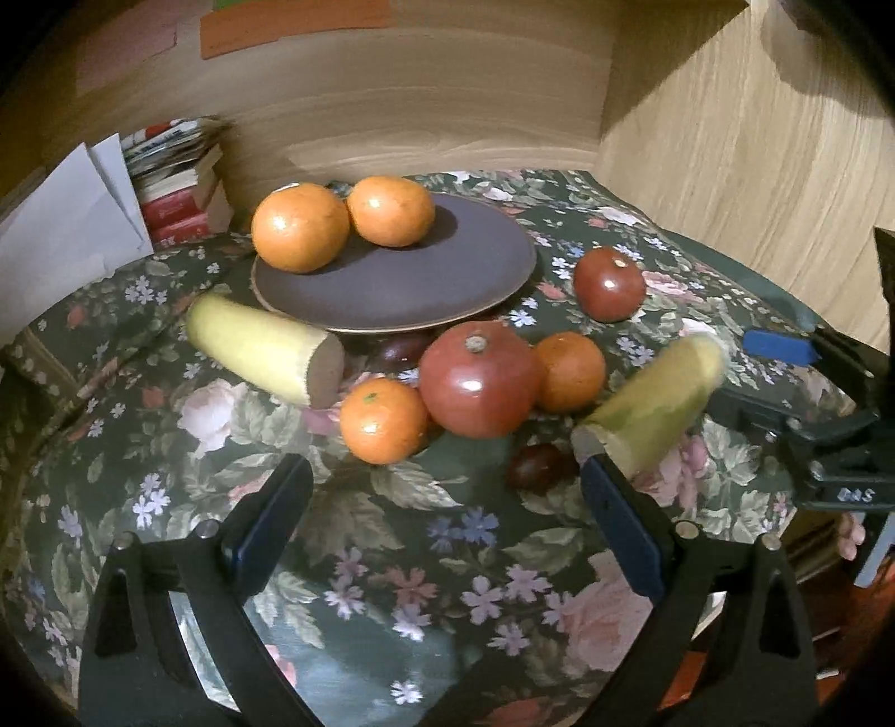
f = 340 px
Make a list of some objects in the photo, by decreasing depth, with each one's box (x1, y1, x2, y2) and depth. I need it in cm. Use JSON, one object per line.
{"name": "red book", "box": [150, 182, 233, 251], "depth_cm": 26.0}
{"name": "dark gray plate", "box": [252, 194, 536, 334], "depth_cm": 23.8}
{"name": "large red tomato", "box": [573, 248, 647, 323], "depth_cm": 17.7}
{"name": "large red tomato", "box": [419, 321, 543, 439], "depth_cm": 11.9}

